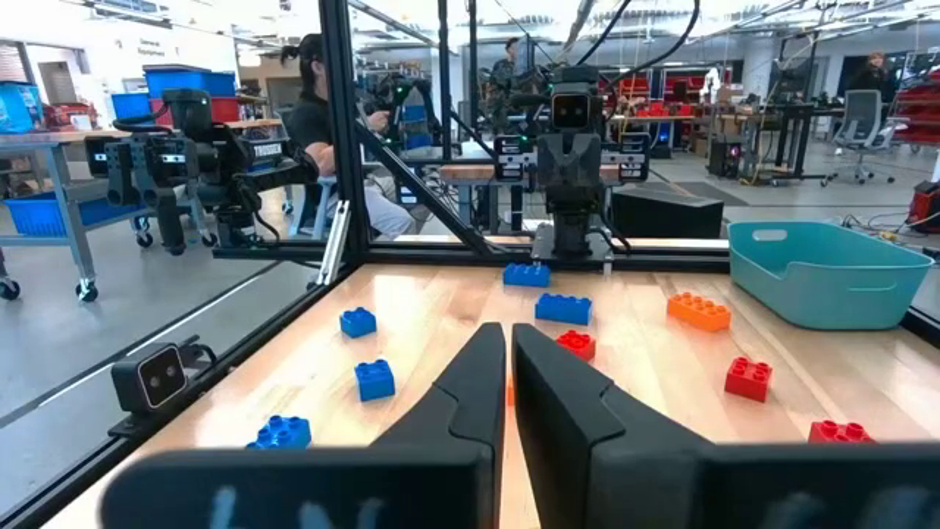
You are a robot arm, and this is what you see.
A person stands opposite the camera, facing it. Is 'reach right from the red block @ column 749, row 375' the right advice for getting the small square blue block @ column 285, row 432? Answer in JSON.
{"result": "yes"}

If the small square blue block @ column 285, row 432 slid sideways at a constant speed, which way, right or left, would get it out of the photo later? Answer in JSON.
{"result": "right"}

